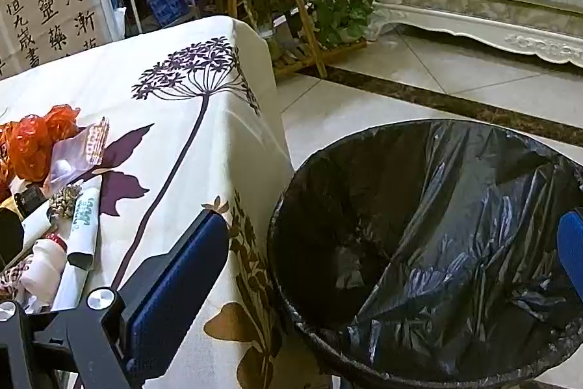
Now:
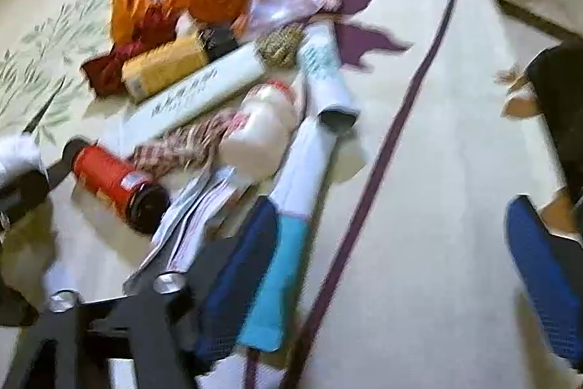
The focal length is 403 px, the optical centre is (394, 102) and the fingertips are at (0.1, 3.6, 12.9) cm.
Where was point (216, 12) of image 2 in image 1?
[30, 174]
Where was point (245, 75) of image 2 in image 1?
[40, 228]
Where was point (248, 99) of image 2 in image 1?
[35, 248]
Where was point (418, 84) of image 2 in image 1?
[144, 224]
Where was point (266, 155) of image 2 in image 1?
[44, 288]
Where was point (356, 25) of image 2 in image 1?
[119, 174]
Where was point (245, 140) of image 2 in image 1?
[30, 279]
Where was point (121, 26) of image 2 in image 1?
out of view
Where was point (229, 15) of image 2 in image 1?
[40, 175]
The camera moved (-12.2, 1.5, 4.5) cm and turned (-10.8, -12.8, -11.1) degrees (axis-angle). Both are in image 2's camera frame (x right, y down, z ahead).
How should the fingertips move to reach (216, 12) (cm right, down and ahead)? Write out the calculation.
In image 1: (30, 174)
Lens distortion: too large to triangulate
Depth by eye ≈ 23.2 cm
Right of the camera ≈ -11.2 cm
Down from the camera ≈ -5.7 cm
From the fingertips = (right, down, depth) - fingertips = (-11.2, -5.7, 23.2) - (0.1, 3.6, 12.9) = (-11.3, -9.3, 10.3) cm
Between the fingers? no
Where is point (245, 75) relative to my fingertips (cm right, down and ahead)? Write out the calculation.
In image 1: (40, 228)
Lens distortion: too large to triangulate
Depth by eye ≈ 18.7 cm
Right of the camera ≈ -7.3 cm
Down from the camera ≈ -1.3 cm
From the fingertips = (right, down, depth) - fingertips = (-7.3, -1.3, 18.7) - (0.1, 3.6, 12.9) = (-7.4, -4.9, 5.8) cm
Between the fingers? no
